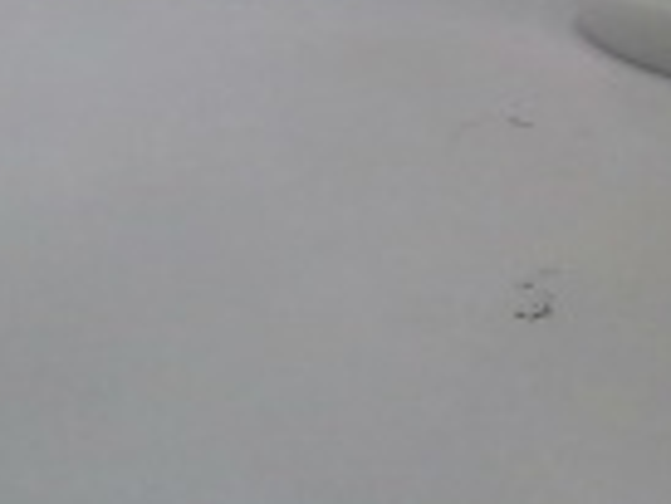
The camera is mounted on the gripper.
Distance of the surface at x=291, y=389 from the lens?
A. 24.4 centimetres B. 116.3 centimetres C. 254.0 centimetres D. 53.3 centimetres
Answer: A. 24.4 centimetres
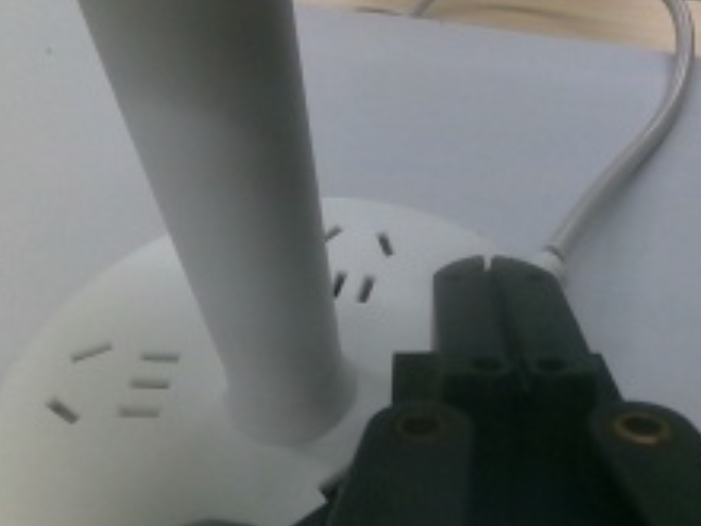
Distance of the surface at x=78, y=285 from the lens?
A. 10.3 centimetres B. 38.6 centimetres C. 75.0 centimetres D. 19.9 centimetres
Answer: D. 19.9 centimetres
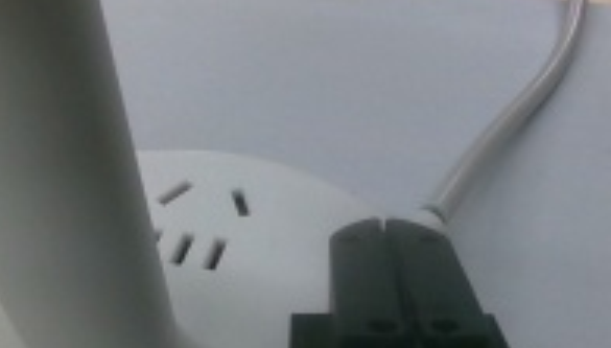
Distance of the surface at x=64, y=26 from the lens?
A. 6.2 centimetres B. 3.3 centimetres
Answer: A. 6.2 centimetres
